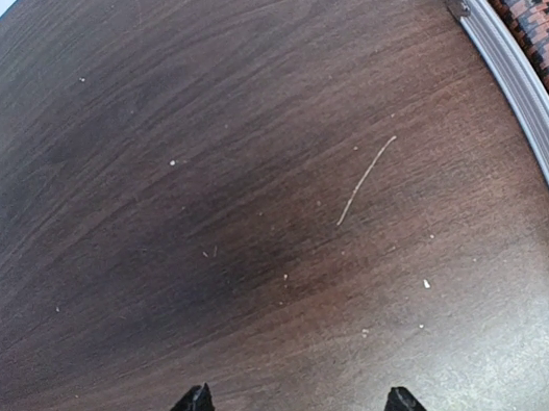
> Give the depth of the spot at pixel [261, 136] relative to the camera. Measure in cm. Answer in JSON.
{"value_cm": 18.7}
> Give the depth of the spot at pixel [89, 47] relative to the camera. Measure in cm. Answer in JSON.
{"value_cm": 22.5}
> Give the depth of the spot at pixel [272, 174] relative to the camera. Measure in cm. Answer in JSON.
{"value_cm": 18.3}
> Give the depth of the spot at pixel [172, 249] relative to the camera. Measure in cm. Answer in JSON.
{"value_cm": 19.0}
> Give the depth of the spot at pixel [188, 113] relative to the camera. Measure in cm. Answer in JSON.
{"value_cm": 19.8}
